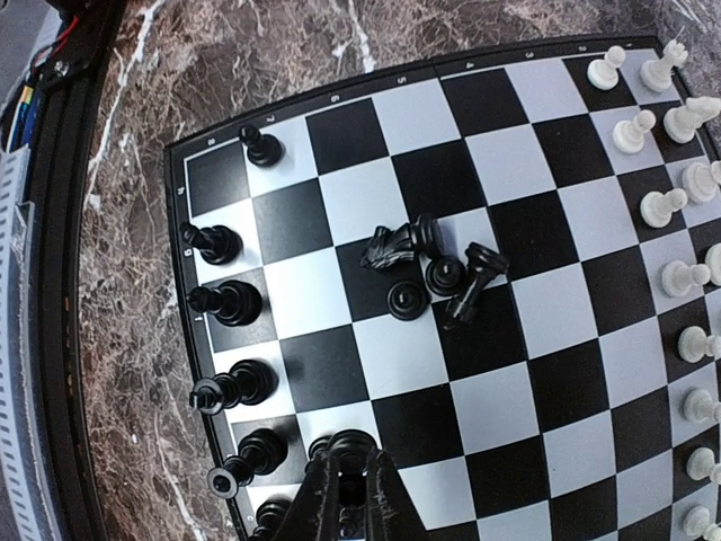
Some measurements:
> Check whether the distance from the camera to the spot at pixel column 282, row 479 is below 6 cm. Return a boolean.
false
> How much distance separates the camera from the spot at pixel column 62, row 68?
21.8 cm
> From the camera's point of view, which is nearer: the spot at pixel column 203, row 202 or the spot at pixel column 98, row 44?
the spot at pixel column 203, row 202
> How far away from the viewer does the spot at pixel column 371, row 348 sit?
14.9 cm
